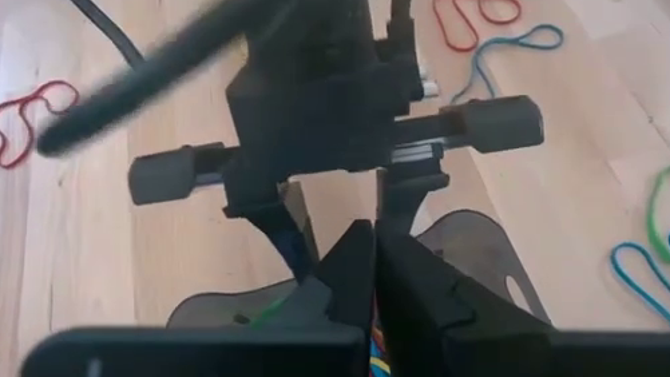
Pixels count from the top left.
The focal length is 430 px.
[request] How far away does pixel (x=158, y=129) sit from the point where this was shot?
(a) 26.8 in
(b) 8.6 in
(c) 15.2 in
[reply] (c)
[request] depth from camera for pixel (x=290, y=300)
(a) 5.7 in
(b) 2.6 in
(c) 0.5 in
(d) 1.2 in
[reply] (b)
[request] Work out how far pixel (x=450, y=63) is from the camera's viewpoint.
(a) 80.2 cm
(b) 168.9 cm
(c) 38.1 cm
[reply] (c)
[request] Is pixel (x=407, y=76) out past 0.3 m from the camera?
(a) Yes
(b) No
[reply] (b)
